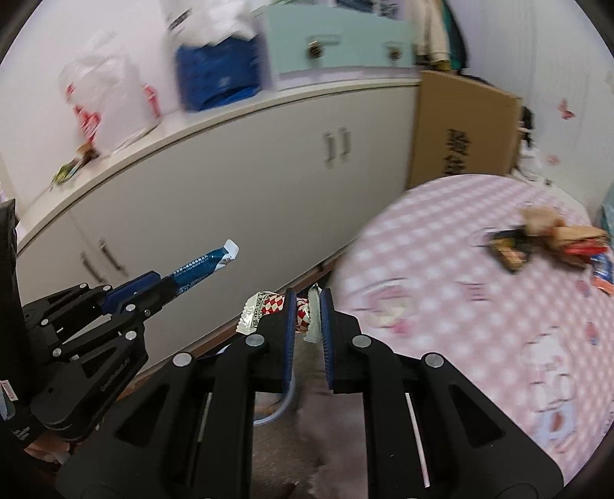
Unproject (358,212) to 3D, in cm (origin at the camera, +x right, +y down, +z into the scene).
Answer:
(21.8, -10.5, 101.8)

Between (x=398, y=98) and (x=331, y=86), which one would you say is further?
(x=398, y=98)

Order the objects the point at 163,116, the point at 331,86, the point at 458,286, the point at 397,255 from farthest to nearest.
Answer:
the point at 163,116 > the point at 331,86 > the point at 397,255 > the point at 458,286

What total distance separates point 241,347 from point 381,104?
35.65 inches

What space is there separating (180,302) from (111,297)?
625 millimetres

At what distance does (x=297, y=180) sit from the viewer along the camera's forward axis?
27.93 inches

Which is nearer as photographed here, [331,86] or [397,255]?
[397,255]

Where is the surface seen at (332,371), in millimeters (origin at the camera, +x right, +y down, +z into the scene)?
(8, 44, 67)

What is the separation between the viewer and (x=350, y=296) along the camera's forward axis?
0.19 meters

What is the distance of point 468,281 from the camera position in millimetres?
179

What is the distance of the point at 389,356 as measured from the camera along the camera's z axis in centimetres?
6.9

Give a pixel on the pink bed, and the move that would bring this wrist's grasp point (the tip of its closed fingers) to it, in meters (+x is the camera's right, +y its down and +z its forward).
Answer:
(441, 269), offset (0.123, -0.006, 0.065)

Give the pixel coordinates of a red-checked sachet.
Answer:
[269,307]

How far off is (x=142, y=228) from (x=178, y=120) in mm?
316

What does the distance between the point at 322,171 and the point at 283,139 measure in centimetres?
19.7

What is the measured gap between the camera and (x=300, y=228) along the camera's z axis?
0.84m

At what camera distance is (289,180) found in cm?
69.1

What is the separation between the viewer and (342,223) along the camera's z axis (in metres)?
0.99

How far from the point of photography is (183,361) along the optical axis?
0.209 ft
